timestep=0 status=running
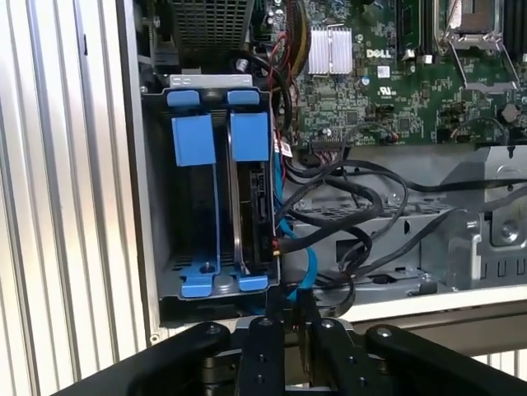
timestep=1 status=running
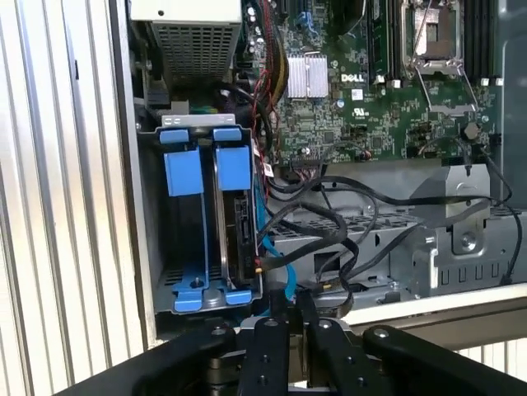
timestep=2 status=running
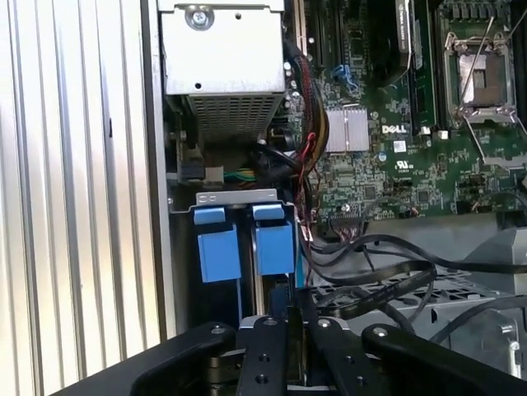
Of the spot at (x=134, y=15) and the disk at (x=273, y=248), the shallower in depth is the disk at (x=273, y=248).
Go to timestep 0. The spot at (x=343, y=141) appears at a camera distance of 32.0 centimetres.
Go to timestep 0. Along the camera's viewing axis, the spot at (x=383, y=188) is 35.2 centimetres out.
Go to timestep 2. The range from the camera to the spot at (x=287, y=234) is 17.9 centimetres.
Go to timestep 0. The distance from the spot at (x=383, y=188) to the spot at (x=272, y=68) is 18.8 centimetres.
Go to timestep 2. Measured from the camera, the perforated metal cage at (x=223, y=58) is 16.7 centimetres away.
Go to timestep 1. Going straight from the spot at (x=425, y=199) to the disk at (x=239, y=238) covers 20.3 centimetres.
